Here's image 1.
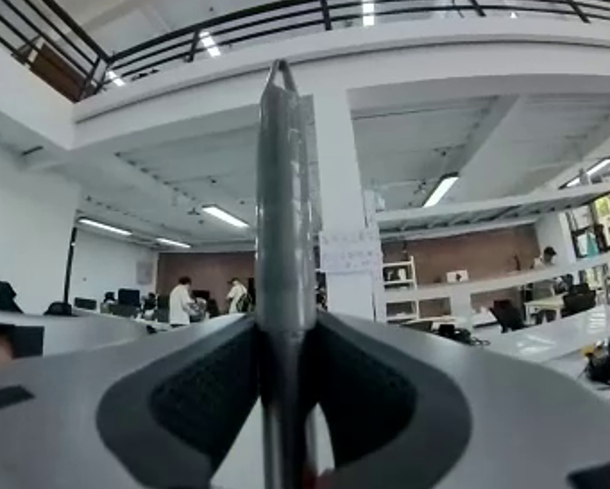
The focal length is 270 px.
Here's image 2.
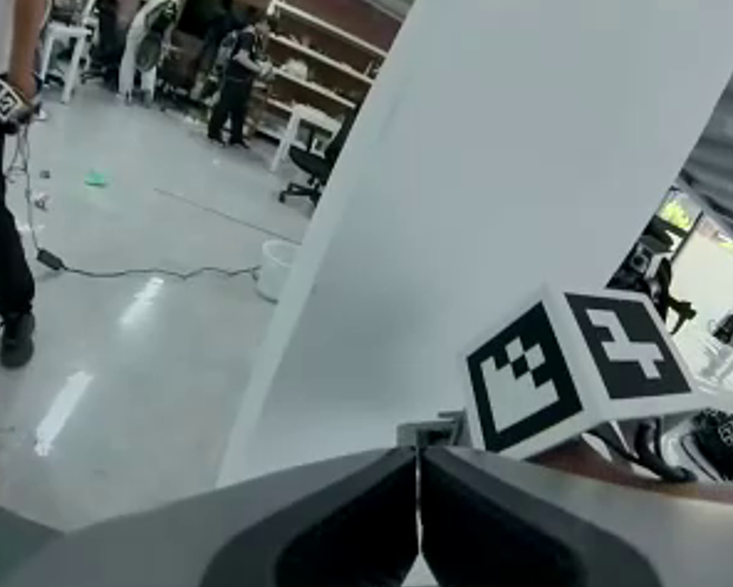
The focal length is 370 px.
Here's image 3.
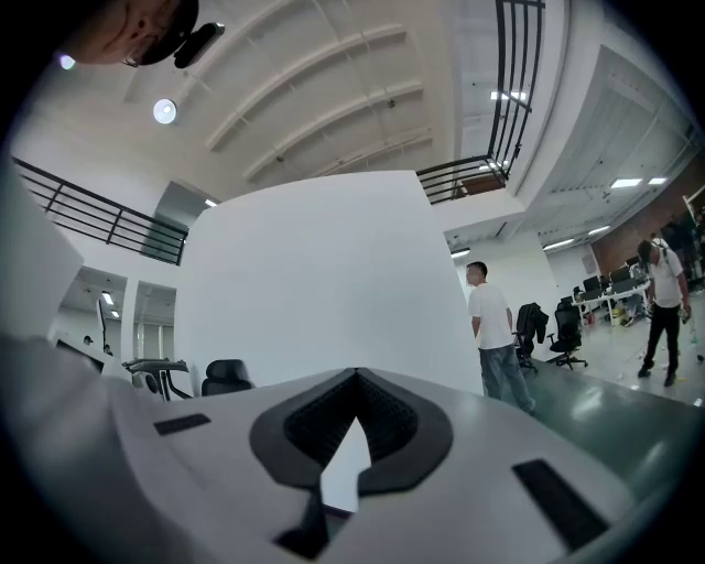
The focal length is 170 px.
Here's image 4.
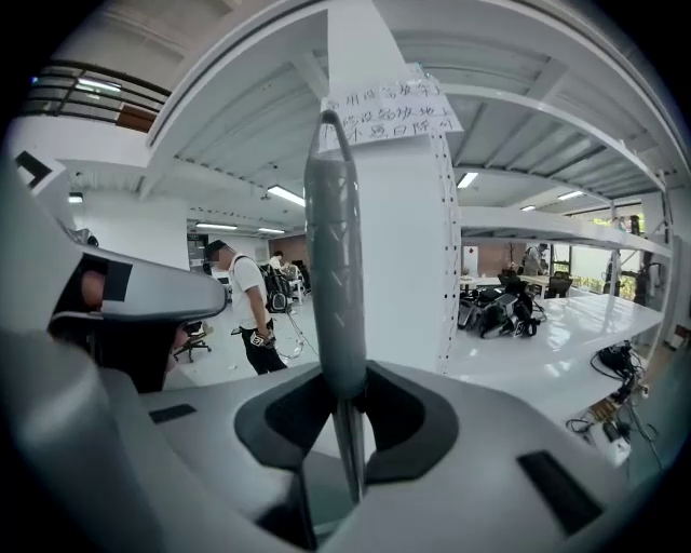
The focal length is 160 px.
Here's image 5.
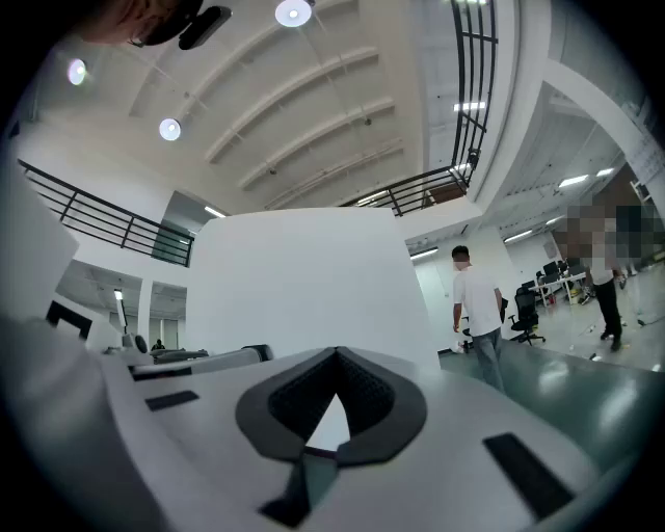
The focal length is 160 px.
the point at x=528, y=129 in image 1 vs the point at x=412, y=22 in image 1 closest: The point at x=412, y=22 in image 1
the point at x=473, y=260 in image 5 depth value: 2.96 m
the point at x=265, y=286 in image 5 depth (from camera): 1.56 m
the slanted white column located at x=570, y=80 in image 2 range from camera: 0.17 m
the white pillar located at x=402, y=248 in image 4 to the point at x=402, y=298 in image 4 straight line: 0.10 m
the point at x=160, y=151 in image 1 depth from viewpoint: 2.46 m
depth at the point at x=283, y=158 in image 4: 1.91 m
